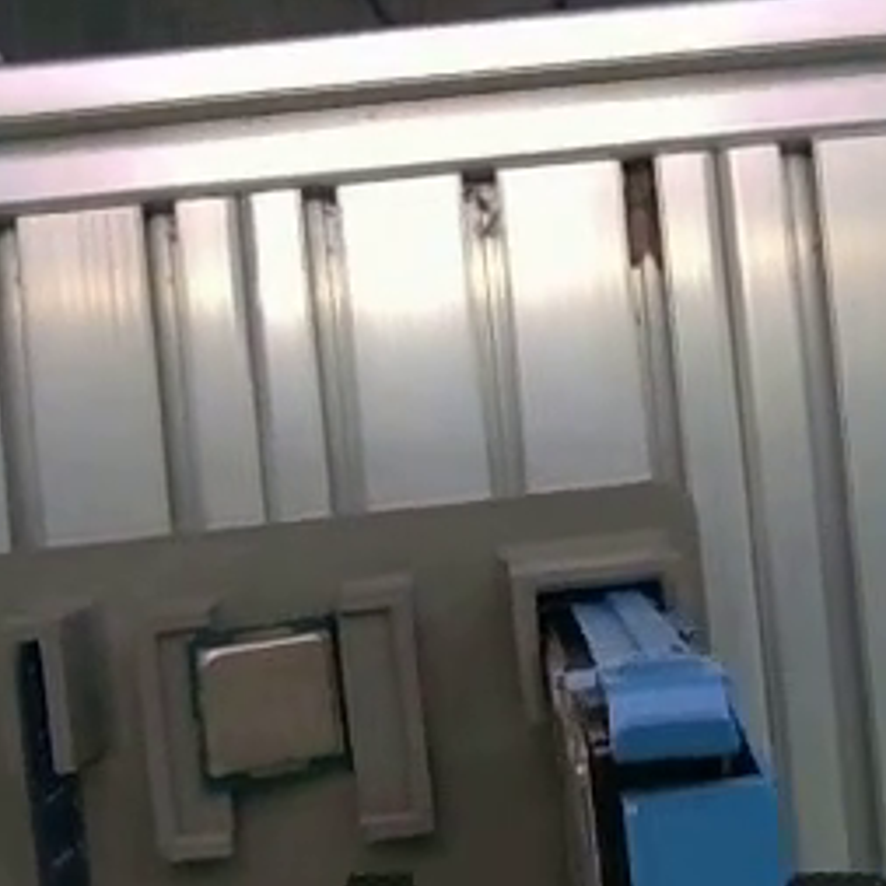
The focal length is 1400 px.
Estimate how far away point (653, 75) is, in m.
0.353
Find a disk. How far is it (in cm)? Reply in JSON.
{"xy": [663, 730], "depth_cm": 18.5}
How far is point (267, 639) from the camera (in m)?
0.326
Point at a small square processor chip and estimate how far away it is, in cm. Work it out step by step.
Pixel: (253, 702)
Opposite edges: (260, 631), (277, 774)
Span in pixels = sqrt((277 - 260)**2 + (774 - 631)**2) = 144 px
True span ~ 3.4 cm
Depth = focal length * true span / span in pixels = 1400 * 3.4 / 144 = 33.1 cm
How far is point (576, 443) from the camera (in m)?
0.346
